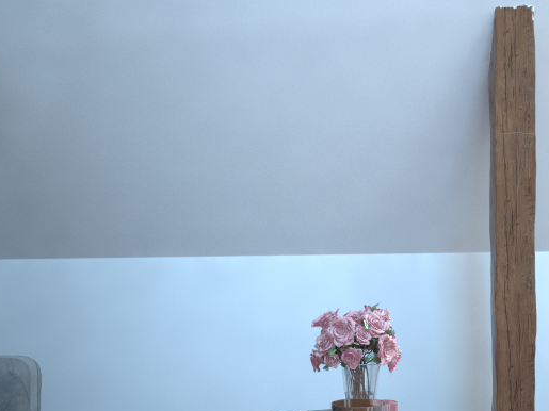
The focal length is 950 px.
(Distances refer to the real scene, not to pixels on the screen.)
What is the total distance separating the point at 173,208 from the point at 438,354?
52.7 inches

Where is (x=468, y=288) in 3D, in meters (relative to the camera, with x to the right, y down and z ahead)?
(0.87, 0.37, 4.19)

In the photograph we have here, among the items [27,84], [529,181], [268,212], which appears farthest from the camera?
[268,212]

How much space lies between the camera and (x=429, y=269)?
4.21m

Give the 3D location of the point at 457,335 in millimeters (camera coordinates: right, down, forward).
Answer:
(817, 581, 4187)

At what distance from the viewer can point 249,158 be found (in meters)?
3.96

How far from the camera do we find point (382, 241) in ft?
13.8

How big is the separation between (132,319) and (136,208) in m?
0.53

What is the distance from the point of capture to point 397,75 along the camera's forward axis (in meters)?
3.66

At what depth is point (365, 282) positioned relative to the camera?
4.24m

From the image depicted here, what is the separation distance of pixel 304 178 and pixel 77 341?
1.30 m

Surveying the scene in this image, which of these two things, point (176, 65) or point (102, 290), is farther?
point (102, 290)

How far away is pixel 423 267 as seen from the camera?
13.8ft

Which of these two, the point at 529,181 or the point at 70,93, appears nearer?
the point at 529,181

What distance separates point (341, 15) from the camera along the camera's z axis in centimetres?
352

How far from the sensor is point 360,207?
4081mm

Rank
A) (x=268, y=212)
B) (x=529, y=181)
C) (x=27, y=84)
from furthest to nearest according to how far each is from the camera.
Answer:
1. (x=268, y=212)
2. (x=27, y=84)
3. (x=529, y=181)

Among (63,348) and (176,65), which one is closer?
(176,65)

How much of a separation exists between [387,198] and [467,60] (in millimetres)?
742

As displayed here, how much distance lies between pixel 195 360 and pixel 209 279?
0.37 metres

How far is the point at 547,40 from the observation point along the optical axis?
11.5ft

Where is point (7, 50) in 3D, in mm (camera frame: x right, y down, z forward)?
(-1031, -604, 3734)

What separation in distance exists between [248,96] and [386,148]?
23.9 inches
